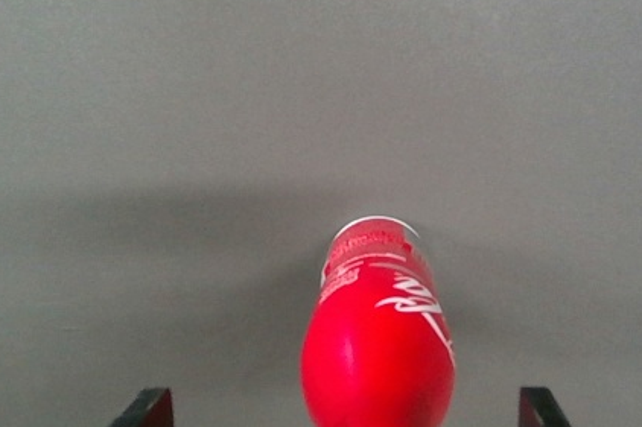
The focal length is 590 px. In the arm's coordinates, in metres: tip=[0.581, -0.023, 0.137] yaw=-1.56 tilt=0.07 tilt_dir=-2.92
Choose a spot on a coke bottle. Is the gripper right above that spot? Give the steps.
Coke bottle: pixel (376, 380)
Spot straight below the gripper: (339, 398)
Gap right in the image ≈ 0.010 m
Gap up in the image ≈ 0.008 m
Image right, in the arm's axes = (cos(yaw), sin(yaw)) = (cos(-1.56), sin(-1.56)) = (0.011, -1.000)
Image up, in the arm's axes = (-sin(yaw), cos(yaw)) = (1.000, 0.011)
Move = gap right × image right + gap up × image up = 0.010 × (0.011, -1.000) + 0.008 × (1.000, 0.011) = (0.008, -0.010) m
Goal = tip + move = (0.581, -0.023) + (0.008, -0.010) = (0.589, -0.033) m
Length of the move = √(0.008² + (-0.010)²) = 0.013 m
Lined up (within 0.02 m)? 0.013 < 0.02, so yes
